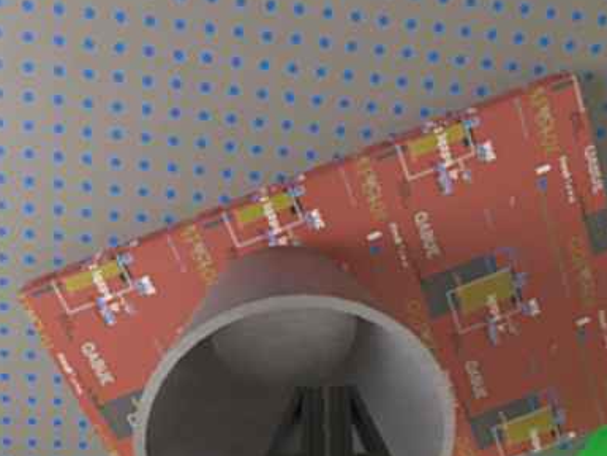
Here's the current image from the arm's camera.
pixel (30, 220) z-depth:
24.5 centimetres
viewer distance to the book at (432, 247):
24.4 centimetres
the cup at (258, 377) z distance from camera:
25.0 centimetres
